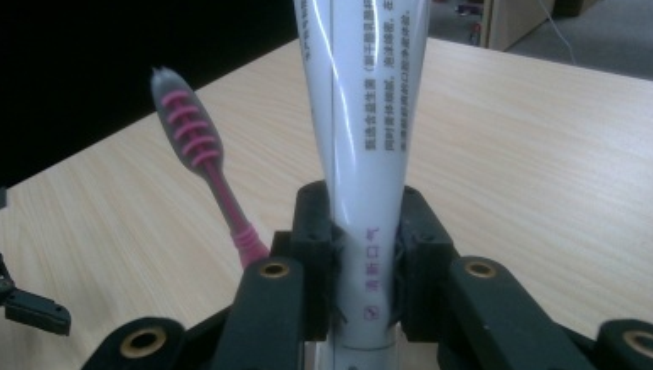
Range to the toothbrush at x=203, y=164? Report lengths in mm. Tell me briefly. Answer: Measured from the camera, the toothbrush at x=203, y=164 is 104 millimeters away.
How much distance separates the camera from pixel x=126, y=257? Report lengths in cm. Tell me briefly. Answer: The distance from the camera to pixel x=126, y=257 is 31 centimeters.
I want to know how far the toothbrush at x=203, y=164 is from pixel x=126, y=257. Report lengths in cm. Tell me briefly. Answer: Taking depth into account, the toothbrush at x=203, y=164 and pixel x=126, y=257 are 25 centimeters apart.
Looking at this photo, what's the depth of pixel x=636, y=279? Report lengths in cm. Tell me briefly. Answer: The distance from the camera to pixel x=636, y=279 is 22 centimeters.
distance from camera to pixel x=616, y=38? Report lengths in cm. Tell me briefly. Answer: The estimated depth of pixel x=616, y=38 from the camera is 166 centimeters.
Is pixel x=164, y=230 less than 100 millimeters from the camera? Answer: no
